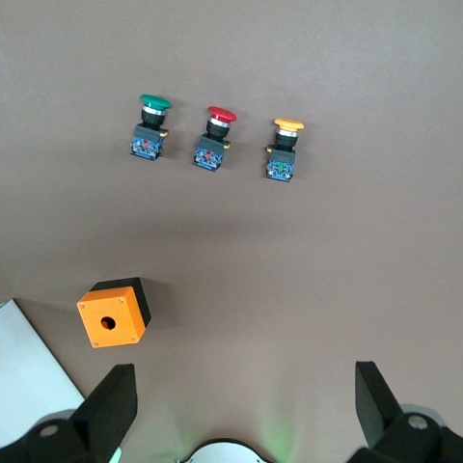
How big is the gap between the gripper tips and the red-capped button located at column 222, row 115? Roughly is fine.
~37 centimetres
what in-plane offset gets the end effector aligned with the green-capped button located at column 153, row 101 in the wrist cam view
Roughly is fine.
13 centimetres to the left and 19 centimetres up
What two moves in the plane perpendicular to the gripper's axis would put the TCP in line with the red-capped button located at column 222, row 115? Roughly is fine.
5 centimetres to the left and 17 centimetres up
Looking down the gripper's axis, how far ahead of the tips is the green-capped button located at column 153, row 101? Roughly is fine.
~32 centimetres
